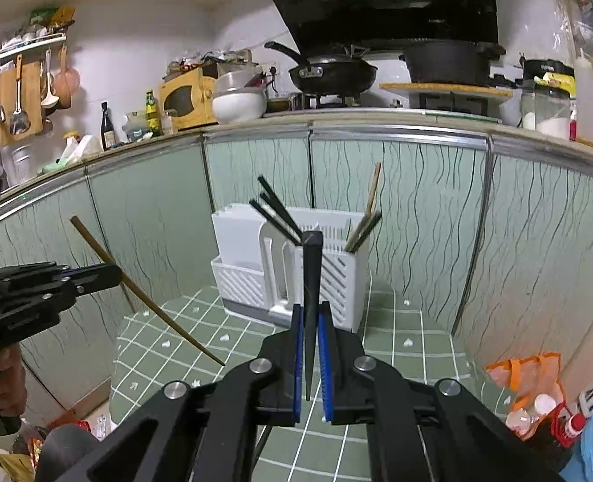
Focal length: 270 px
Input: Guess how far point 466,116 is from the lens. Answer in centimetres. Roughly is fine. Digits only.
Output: 51
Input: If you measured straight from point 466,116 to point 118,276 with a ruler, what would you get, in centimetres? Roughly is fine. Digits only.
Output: 71
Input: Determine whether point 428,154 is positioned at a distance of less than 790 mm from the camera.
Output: yes
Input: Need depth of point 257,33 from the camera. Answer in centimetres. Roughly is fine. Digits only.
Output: 120
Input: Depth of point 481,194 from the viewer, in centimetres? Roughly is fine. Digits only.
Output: 49
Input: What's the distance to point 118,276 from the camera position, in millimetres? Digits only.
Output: 184
